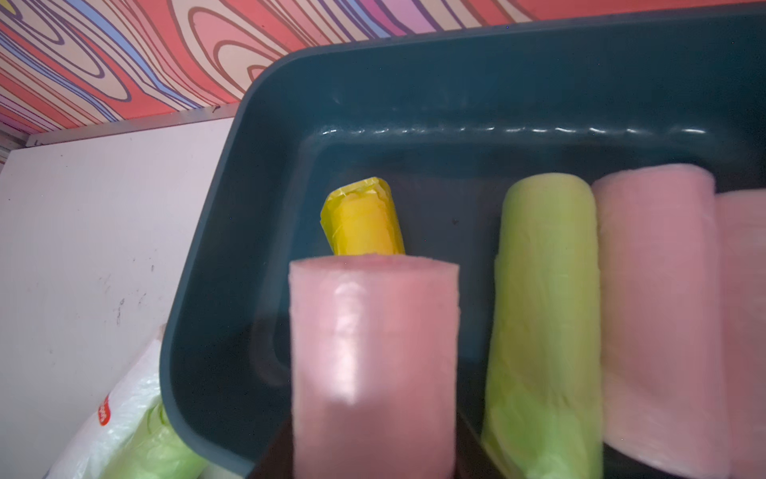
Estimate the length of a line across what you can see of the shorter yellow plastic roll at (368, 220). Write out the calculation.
Actual size ≈ 5.3 cm
Edge pixels: (324, 232), (396, 213)
Apparent size = sqrt((396 - 324)^2 + (232 - 213)^2) = 74 px
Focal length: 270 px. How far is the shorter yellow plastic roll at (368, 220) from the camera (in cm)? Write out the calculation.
Distance from the camera = focal length * actual size / apparent size = 270 * 5.3 / 74 = 19.3 cm
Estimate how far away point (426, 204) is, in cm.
21.9
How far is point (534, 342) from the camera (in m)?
0.137
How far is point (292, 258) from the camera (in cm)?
23.8
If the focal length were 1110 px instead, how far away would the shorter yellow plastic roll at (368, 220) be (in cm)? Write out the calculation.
Distance from the camera = focal length * actual size / apparent size = 1110 * 5.3 / 74 = 79.5 cm
